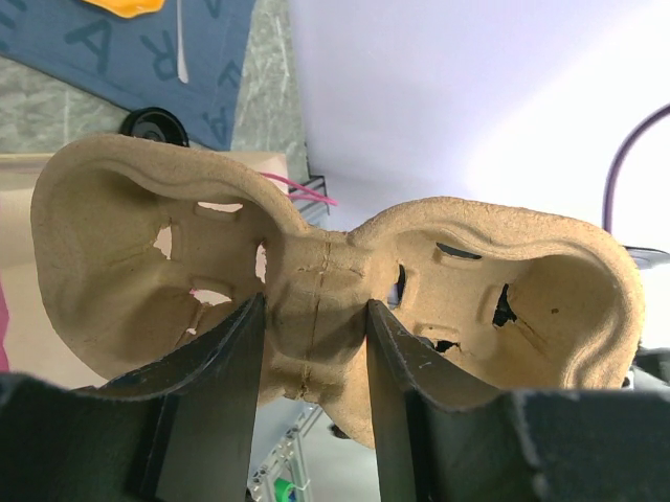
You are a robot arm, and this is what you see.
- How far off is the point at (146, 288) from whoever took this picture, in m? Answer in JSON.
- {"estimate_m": 0.174}
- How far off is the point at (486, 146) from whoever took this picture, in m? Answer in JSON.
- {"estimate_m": 0.727}
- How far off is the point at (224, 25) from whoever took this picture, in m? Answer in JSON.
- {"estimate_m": 0.619}
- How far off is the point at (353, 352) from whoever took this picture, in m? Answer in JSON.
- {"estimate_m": 0.150}
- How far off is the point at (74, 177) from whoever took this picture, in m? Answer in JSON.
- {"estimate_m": 0.139}
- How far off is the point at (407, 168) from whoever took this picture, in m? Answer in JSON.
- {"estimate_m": 0.816}
